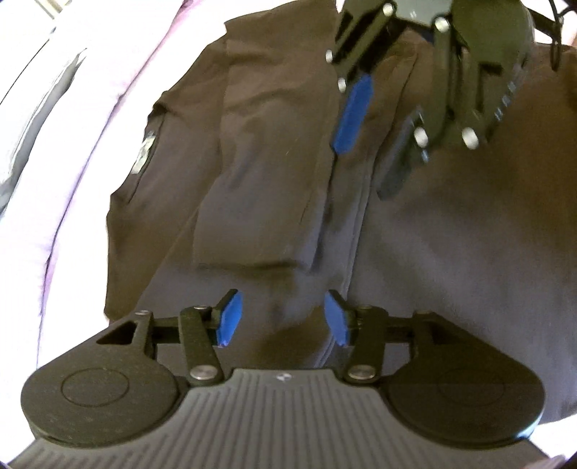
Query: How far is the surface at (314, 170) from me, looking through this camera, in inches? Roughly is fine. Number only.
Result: 8
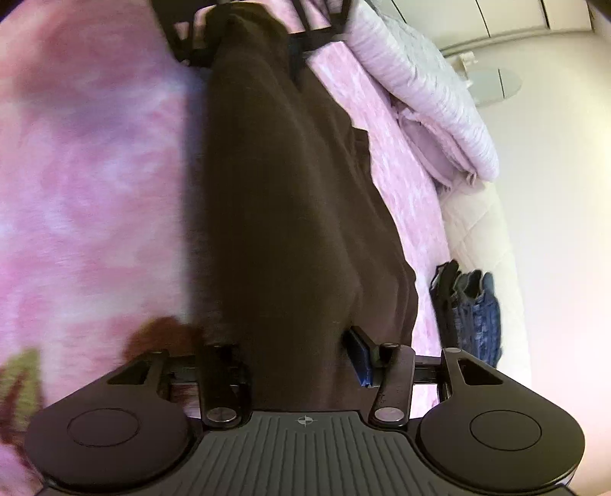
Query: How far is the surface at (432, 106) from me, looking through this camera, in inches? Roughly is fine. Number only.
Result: 28
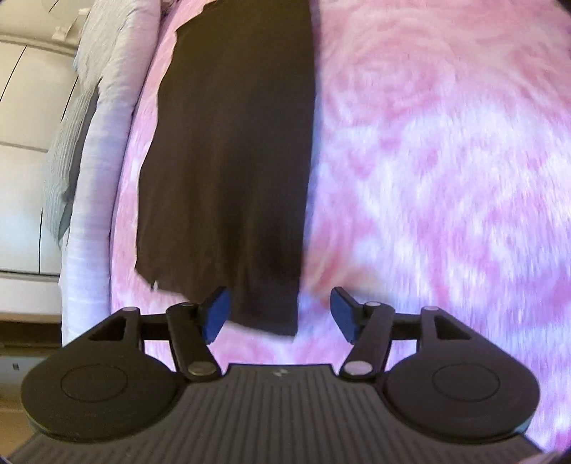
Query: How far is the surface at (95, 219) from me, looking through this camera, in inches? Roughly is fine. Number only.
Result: 20
